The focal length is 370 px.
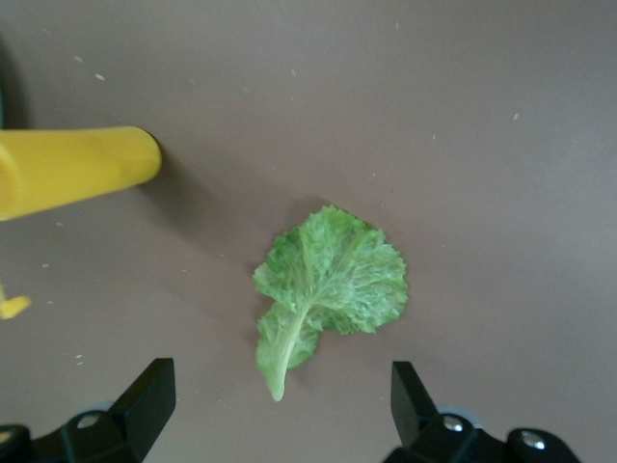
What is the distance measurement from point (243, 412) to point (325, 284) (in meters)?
0.186

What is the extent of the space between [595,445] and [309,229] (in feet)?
1.013

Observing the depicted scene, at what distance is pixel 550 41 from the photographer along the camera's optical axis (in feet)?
0.788

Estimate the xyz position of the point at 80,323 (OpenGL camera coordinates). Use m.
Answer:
(-0.245, -0.096, -0.392)

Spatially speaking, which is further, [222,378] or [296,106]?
[222,378]

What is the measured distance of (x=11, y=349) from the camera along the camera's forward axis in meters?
0.426

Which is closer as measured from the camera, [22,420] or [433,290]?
[433,290]

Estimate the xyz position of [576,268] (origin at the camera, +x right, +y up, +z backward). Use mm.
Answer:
(200, -27, -279)

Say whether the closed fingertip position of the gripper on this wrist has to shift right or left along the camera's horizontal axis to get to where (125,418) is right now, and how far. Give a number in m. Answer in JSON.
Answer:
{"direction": "left", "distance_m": 0.046}

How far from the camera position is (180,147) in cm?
31.1

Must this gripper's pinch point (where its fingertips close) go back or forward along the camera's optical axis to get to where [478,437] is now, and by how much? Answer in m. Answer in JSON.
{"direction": "back", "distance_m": 0.063}

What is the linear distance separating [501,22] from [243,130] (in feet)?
0.641

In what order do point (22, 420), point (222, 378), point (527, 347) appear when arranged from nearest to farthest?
point (527, 347) → point (222, 378) → point (22, 420)

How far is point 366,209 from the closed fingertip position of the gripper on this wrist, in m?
0.163

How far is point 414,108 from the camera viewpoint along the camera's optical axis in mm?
268

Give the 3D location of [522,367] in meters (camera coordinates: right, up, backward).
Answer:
(0.177, -0.113, -0.311)

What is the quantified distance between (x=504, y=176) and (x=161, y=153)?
0.273m

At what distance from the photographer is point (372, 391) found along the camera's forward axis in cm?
34.6

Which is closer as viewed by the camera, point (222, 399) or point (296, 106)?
point (296, 106)

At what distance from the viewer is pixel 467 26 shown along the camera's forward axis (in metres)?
0.246

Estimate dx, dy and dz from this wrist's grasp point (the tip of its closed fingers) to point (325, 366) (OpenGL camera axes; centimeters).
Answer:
(2.4, -6.4, -18.4)

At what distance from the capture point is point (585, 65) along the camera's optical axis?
0.789 feet

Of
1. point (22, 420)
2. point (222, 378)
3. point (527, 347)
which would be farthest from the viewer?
point (22, 420)

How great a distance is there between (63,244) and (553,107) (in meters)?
0.436

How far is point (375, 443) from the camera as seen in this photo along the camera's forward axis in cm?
36.4

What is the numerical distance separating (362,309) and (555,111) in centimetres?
19.8

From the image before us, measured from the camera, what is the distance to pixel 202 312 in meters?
0.356
